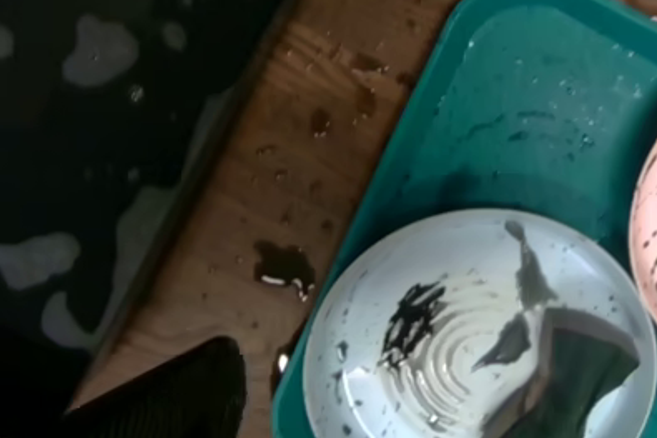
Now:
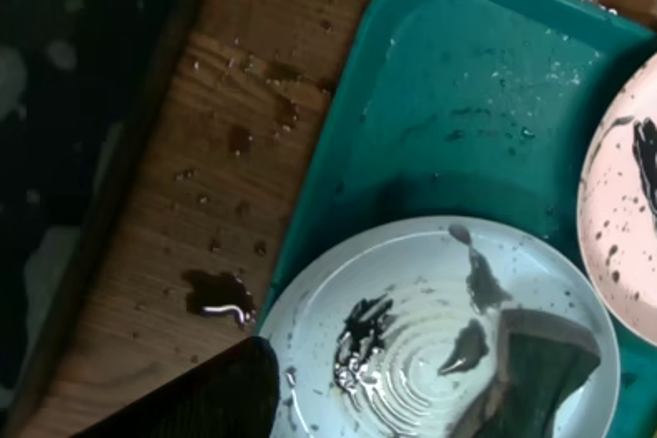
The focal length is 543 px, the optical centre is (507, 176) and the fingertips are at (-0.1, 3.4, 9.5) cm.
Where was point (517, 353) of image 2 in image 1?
[560, 348]
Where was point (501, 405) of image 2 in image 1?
[541, 399]
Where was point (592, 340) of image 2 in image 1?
[632, 345]
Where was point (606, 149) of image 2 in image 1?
out of view
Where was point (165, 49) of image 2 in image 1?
[269, 37]
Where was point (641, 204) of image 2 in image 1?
out of view
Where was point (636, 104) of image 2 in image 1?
out of view
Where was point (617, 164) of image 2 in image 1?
out of view
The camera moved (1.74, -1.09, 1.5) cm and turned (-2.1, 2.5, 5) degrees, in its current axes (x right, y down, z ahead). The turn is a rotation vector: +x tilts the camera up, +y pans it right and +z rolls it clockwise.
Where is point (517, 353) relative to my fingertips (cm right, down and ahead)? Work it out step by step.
In image 1: (560, 348)
Lens distortion: small
Corrected for the turn = (560, 348) rotated by (2.1, -2.5, -5) degrees = (549, 322)
Parallax in x = 549 - 517 = 32 px
Pixels from centre = 549 - 507 = 42 px
Depth = (focal length * move right - pixels from centre * move ahead) / parallax = (543 * 1.74 - 42 * 1.5) / 32 = (944.82 - 63) / 32 = 881.82 / 32 = 27.6 cm
Right of the camera = (x - centre x) * depth / focal length = (517 - 507) * 27.6 / 543 = 0.5 cm
Down from the camera = (y - centre y) * depth / focal length = (353 - 176) * 27.6 / 543 = 9.0 cm
Offset = (right, down, depth) - fingertips = (0.5, 9.0, 27.6) - (-0.1, 3.4, 9.5) = (0.6, 5.6, 18.1) cm
Between the fingers? no
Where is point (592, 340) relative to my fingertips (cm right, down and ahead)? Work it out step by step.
In image 1: (632, 345)
Lens distortion: small
Corrected for the turn = (632, 345) rotated by (2.1, -2.5, -5) degrees = (619, 312)
Parallax in y = 312 - 340 = -28 px
Pixels from centre = 312 - 176 = 136 px
Depth = (focal length * move down - pixels from centre * move ahead) / parallax = (543 * (-1.09) - 136 * 1.5) / (-28) = (-591.87 - 204) / (-28) = -795.87 / (-28) = 28.4 cm
Right of the camera = (x - centre x) * depth / focal length = (592 - 507) * 28.4 / 543 = 4.4 cm
Down from the camera = (y - centre y) * depth / focal length = (340 - 176) * 28.4 / 543 = 8.6 cm
Offset = (right, down, depth) - fingertips = (4.4, 8.6, 28.4) - (-0.1, 3.4, 9.5) = (4.5, 5.2, 18.9) cm
Between the fingers? no
